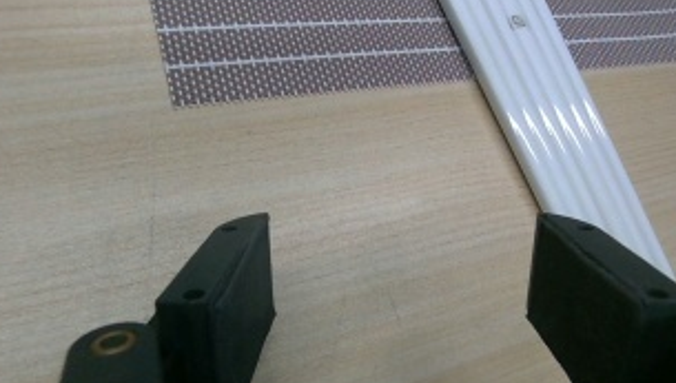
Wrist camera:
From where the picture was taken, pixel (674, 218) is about 6.4 inches away.
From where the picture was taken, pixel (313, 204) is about 5.1 inches away.
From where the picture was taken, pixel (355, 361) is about 4.6 inches away.
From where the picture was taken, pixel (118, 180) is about 4.7 inches away.
